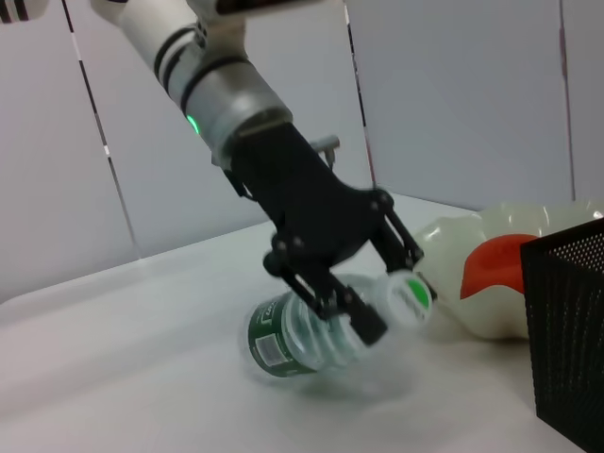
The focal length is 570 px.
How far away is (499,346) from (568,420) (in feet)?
0.375

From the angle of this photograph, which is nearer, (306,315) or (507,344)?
(306,315)

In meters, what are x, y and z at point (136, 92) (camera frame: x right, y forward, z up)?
(-0.242, 0.810, 0.192)

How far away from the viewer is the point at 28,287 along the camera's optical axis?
2.651 ft

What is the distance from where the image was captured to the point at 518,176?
2.208 ft

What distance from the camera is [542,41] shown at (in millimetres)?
587

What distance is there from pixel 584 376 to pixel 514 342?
0.458 feet

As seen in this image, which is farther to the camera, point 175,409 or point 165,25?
point 175,409

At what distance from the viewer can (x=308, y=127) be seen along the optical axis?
35.88 inches

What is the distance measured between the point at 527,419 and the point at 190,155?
2.090ft

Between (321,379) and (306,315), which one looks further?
(321,379)

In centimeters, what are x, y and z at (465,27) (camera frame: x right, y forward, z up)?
(18.4, 67.6, 23.5)

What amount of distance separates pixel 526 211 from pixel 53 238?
62.7 centimetres

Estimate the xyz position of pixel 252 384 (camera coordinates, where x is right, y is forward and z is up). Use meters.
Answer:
(-0.044, 0.445, -0.122)

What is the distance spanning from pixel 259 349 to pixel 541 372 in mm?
182

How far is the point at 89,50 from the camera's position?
30.54 inches

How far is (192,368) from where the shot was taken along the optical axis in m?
0.489

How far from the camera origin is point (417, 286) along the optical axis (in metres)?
0.322

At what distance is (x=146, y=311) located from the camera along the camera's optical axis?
0.635 meters

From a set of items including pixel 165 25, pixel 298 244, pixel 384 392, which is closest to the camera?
pixel 298 244

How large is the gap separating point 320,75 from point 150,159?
29.2 centimetres

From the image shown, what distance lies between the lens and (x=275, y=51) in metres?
0.866

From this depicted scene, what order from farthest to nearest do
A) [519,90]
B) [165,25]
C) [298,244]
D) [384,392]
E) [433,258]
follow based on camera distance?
[519,90], [433,258], [384,392], [165,25], [298,244]
